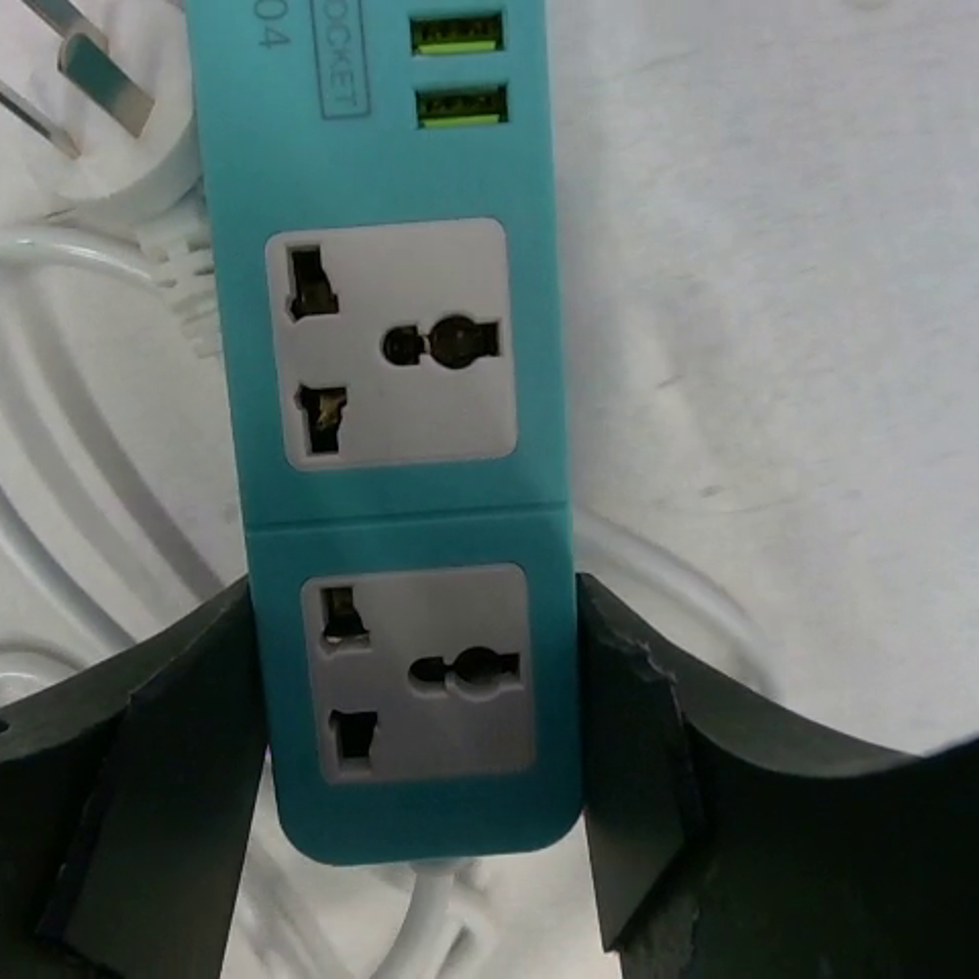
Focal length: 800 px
the teal power strip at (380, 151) depth: 0.109 m
left/right shift for the teal power strip: Left 0.005 m
